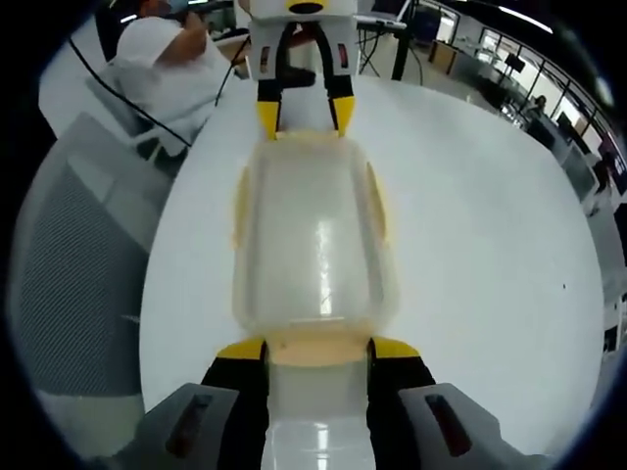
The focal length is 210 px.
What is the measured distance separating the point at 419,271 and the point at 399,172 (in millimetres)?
115

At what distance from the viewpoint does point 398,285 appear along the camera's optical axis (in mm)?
161

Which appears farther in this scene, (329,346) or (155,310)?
(155,310)

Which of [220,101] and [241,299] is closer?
[241,299]

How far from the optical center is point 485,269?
0.17 metres

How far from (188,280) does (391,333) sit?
179mm

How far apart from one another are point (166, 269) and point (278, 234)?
126 millimetres

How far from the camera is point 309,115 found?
26.1cm

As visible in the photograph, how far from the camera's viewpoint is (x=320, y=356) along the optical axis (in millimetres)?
112

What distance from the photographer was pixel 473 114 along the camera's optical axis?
0.33 m

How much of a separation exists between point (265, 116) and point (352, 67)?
3.72 inches

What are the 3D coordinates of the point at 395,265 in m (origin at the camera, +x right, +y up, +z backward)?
(0.066, -0.021, -0.168)

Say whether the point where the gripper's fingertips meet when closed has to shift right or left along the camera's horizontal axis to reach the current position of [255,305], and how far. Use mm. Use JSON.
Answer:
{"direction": "left", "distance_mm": 52}

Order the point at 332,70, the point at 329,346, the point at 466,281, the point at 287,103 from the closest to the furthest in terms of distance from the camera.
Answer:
the point at 329,346 → the point at 332,70 → the point at 466,281 → the point at 287,103

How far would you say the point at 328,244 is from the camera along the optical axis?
0.14m

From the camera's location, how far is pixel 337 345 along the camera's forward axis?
114mm

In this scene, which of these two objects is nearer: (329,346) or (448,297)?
(329,346)

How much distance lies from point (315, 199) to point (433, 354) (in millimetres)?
163

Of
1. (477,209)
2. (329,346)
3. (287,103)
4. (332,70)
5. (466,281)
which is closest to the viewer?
(329,346)

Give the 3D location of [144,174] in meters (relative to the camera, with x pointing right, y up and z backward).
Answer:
(-0.240, 0.092, -0.202)

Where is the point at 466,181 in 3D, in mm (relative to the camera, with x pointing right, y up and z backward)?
(199, 80, -218)

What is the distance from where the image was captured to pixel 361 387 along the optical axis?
0.13m

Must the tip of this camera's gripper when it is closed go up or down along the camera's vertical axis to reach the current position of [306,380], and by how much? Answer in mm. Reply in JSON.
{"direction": "down", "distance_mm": 48}

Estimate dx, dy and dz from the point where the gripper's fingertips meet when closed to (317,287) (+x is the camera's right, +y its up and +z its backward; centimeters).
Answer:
(-1.1, 2.6, -0.4)

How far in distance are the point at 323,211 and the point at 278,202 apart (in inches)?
1.43

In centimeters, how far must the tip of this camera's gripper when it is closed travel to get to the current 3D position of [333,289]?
2.5

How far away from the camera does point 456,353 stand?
13.4 cm
